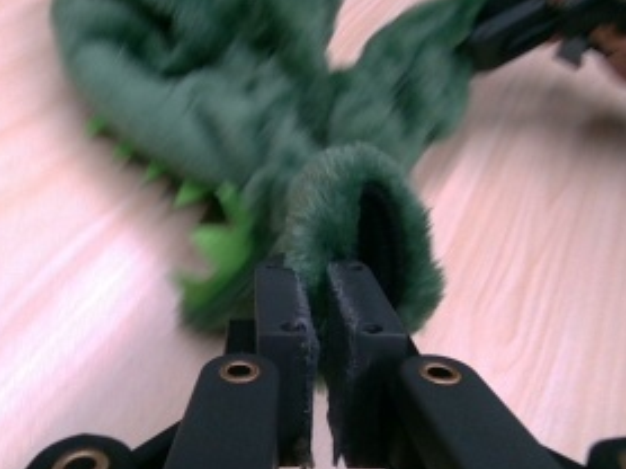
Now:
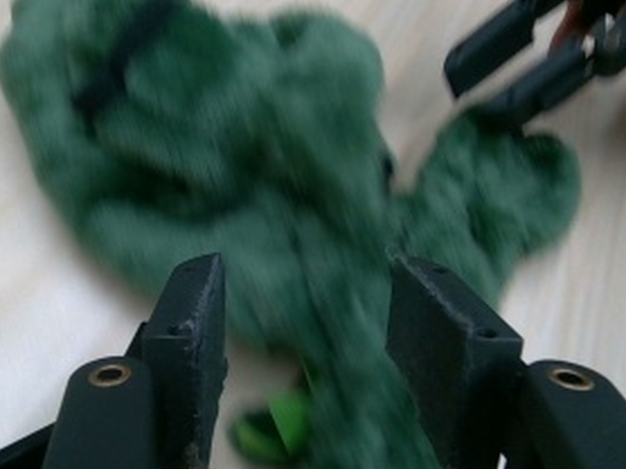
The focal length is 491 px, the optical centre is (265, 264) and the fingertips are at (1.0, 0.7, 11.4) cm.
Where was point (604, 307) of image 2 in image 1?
[559, 281]
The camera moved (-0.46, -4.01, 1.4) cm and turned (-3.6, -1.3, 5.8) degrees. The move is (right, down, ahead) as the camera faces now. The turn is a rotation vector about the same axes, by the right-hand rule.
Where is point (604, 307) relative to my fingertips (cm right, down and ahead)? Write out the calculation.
Same point in image 1: (559, 281)
Lens distortion: small
Corrected for the turn = (559, 281) rotated by (3.6, 1.3, -5.8) degrees = (574, 219)
Disparity in y = 219 − 307 = -88 px
Pixels from centre = 219 − 264 = -45 px
Depth = (focal length × move down − pixels from centre × move ahead) ÷ disparity = (491 × (-4.01) − (-45) × 1.4) ÷ (-88) = (-1968.91 − (-63)) ÷ (-88) = -1905.91 ÷ (-88) = 21.7 cm
Right of the camera = (x − centre x) × depth ÷ focal length = (604 − 265) × 21.7 ÷ 491 = 15.0 cm
Down from the camera = (y − centre y) × depth ÷ focal length = (307 − 264) × 21.7 ÷ 491 = 1.9 cm
Offset = (right, down, depth) − fingertips = (15.0, 1.9, 21.7) − (1.0, 0.7, 11.4) = (14.0, 1.2, 10.3) cm
Is that point where the fingertips would close? no
